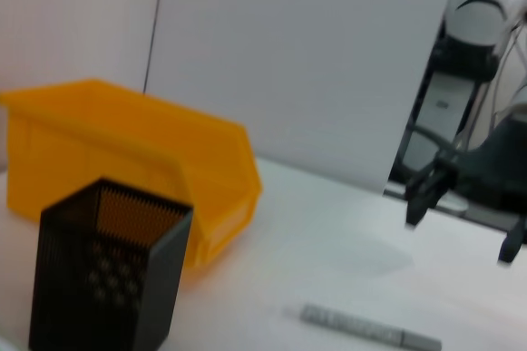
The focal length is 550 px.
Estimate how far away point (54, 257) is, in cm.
33.1
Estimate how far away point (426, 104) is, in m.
2.467
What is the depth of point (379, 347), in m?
0.450
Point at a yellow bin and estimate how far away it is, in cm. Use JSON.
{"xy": [127, 154], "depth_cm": 44.4}
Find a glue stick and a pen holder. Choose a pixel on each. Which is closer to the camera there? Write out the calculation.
Glue stick: at (367, 327), depth ≈ 45.6 cm
Pen holder: at (111, 281), depth ≈ 32.4 cm
Depths: 32.4 < 45.6
Answer: pen holder
